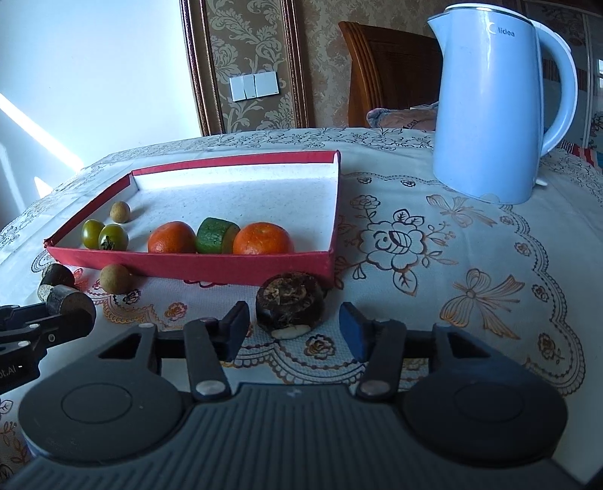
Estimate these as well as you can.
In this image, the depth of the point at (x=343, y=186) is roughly 32 cm.
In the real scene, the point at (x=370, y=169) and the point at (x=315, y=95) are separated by 87 cm, point to point.
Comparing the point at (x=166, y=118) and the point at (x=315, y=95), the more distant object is the point at (x=315, y=95).
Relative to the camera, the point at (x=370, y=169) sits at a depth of 36 cm.
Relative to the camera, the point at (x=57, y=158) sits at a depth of 73 cm.
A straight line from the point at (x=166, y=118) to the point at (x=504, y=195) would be 100 cm long.
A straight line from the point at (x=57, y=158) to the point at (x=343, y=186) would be 104 cm long.
